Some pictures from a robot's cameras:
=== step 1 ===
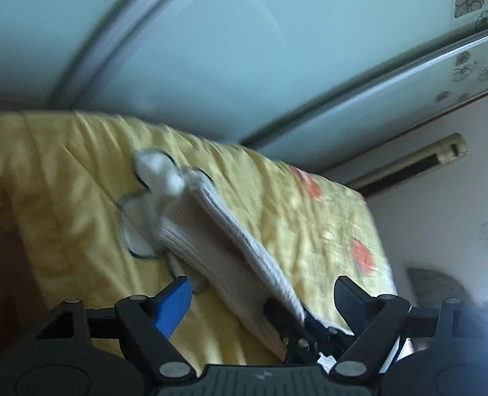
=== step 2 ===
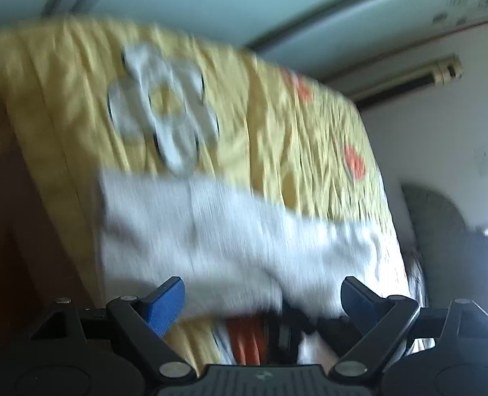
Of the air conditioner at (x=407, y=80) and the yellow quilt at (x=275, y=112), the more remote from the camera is the air conditioner.
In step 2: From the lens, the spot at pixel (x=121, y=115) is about 0.185 metres away.
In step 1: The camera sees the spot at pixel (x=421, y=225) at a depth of 1.418 metres.
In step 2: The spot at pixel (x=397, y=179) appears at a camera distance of 1.517 metres.
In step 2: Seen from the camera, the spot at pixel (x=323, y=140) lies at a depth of 0.460 metres.
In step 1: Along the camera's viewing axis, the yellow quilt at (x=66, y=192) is 0.170 metres out.
